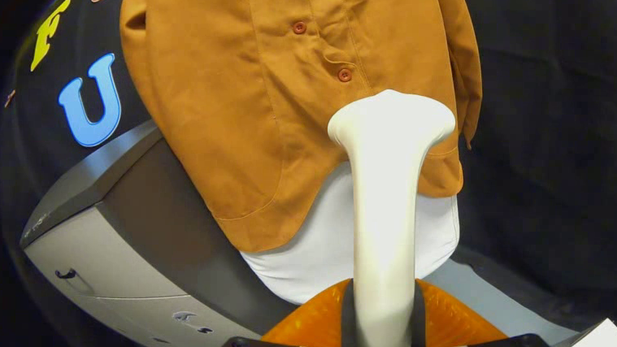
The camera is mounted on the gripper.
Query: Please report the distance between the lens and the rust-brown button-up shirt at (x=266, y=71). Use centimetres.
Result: The camera is 28.3 centimetres from the rust-brown button-up shirt at (x=266, y=71).
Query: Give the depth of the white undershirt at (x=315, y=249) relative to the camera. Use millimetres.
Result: 376 millimetres from the camera.
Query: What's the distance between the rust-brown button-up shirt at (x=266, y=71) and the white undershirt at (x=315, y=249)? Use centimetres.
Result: The distance is about 28.1 centimetres.
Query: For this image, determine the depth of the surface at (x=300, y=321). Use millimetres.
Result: Looks like 99 millimetres.
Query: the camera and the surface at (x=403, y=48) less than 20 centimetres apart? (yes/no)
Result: No.
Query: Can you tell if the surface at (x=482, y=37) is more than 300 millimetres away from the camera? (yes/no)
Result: Yes.
